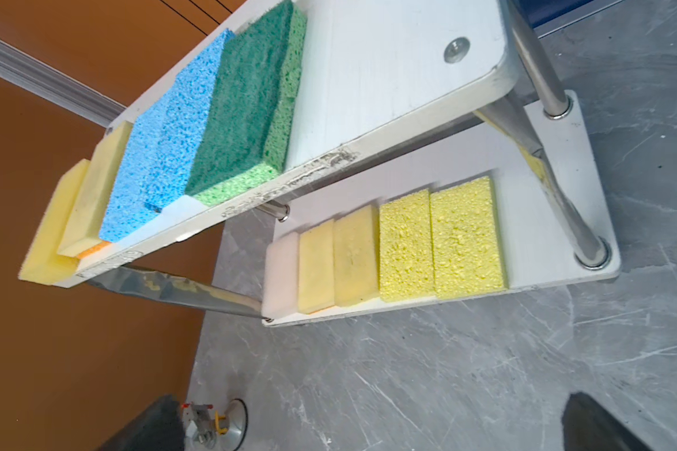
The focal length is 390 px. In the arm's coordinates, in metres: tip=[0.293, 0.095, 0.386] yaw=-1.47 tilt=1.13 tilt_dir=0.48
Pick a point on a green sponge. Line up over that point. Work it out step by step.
Green sponge: at (244, 146)
Spot straight below the gripper: (620, 425)
Error right in the picture ~ -0.090 m
Error up in the picture ~ 0.121 m
Picture right, in the arm's axes = (cos(yaw), sin(yaw)) = (cos(-1.47), sin(-1.47)) = (0.101, -0.995)
Picture up, in the arm's axes = (-sin(yaw), cos(yaw)) = (0.995, 0.101)
Move = error right * picture right + error up * picture up = -0.090 * (0.101, -0.995) + 0.121 * (0.995, 0.101) = (0.111, 0.102) m
Goal = tip + move = (0.293, 0.095) + (0.111, 0.102) = (0.404, 0.197) m
Length of the move = sqrt(0.111**2 + 0.102**2) = 0.151 m
Lined up before moving (within 0.02 m)? 0.151 >= 0.02, so no
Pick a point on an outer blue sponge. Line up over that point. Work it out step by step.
Outer blue sponge: at (186, 100)
Spot straight below the gripper: (620, 425)
Error right in the picture ~ -0.188 m
Error up in the picture ~ 0.208 m
Picture right, in the arm's axes = (cos(yaw), sin(yaw)) = (cos(-1.47), sin(-1.47)) = (0.101, -0.995)
Picture up, in the arm's axes = (-sin(yaw), cos(yaw)) = (0.995, 0.101)
Move = error right * picture right + error up * picture up = -0.188 * (0.101, -0.995) + 0.208 * (0.995, 0.101) = (0.188, 0.208) m
Goal = tip + move = (0.293, 0.095) + (0.188, 0.208) = (0.481, 0.303) m
Length of the move = sqrt(0.188**2 + 0.208**2) = 0.280 m
Lined up before moving (within 0.02 m)? 0.280 >= 0.02, so no
